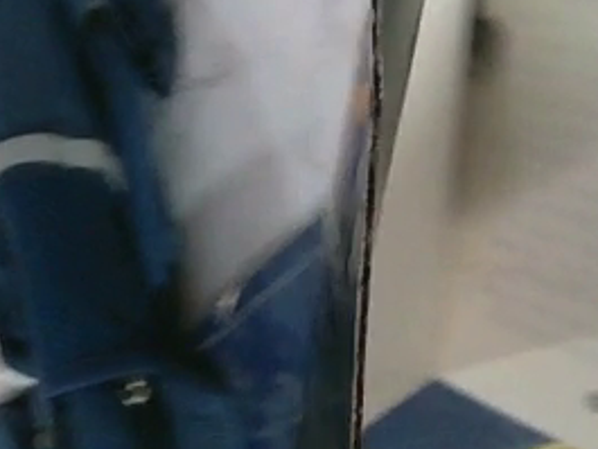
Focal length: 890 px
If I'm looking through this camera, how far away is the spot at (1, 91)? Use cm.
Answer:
About 32 centimetres.
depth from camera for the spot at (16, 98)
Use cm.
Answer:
Close to 32 centimetres.
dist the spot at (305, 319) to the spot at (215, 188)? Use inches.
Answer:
Close to 3 inches.
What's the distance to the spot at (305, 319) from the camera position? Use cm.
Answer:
The camera is 29 centimetres from the spot at (305, 319).
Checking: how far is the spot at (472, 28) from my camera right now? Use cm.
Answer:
22 centimetres, roughly.
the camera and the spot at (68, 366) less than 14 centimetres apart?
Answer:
no
